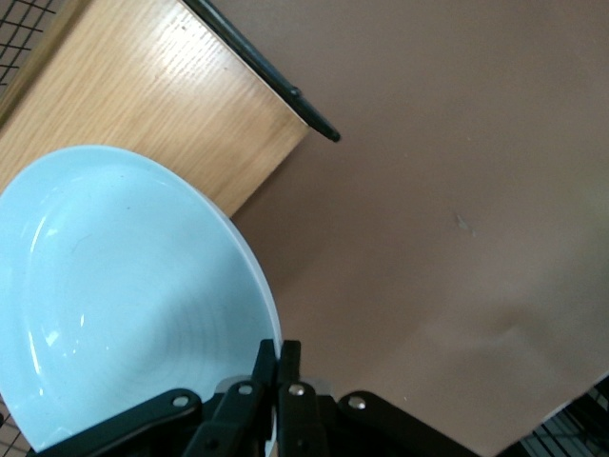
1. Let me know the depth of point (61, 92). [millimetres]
224 mm
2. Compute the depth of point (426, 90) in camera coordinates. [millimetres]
408 mm
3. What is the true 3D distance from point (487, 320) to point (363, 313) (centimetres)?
19.0 cm
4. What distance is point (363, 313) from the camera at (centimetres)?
50.4 cm
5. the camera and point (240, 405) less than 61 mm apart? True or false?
False
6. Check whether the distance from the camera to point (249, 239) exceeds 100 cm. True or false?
False
